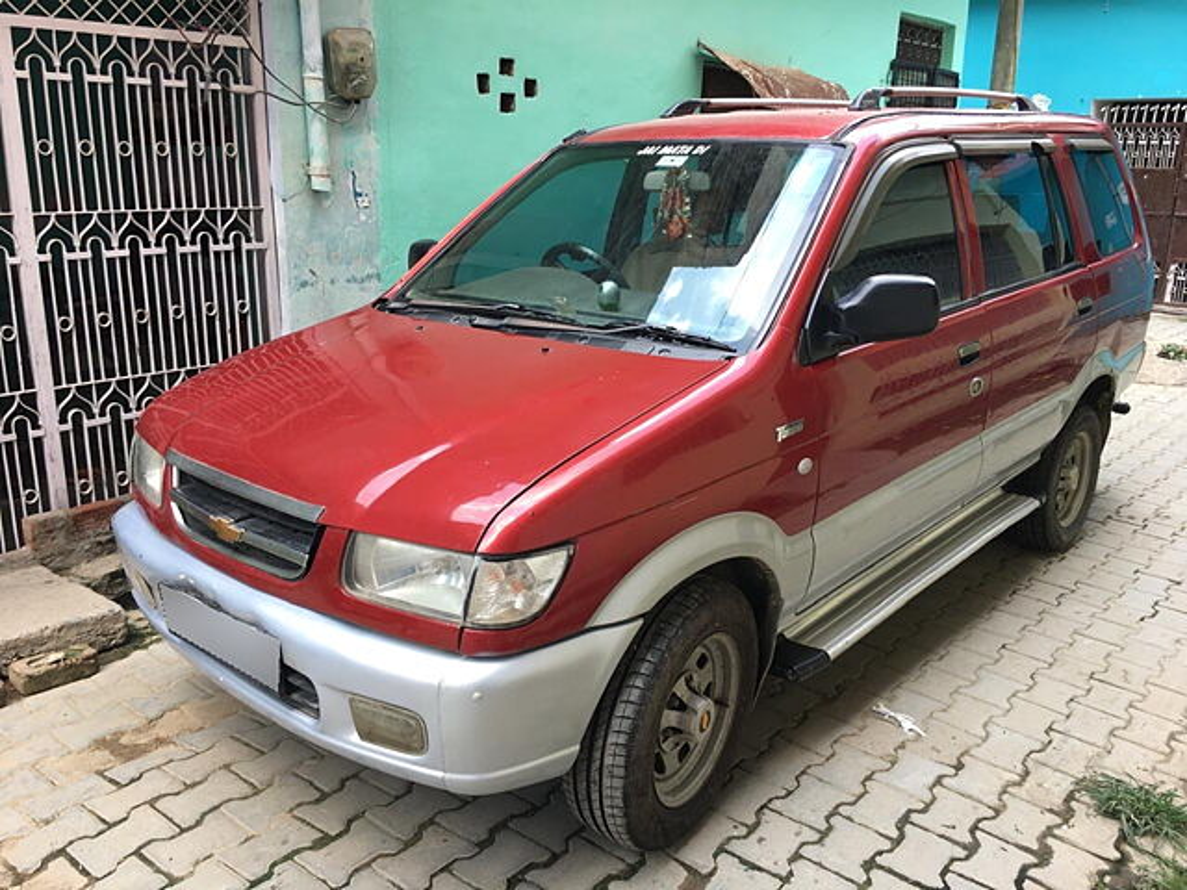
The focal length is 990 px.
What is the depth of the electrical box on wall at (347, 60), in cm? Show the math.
Endpoints: (350, 26), (350, 103)
Actual size ≈ 39.0 cm
Size in pixels = 103 - 26 = 77 px
Depth = focal length × actual size / size in pixels = 990 × 39.0 / 77 = 501.4 cm
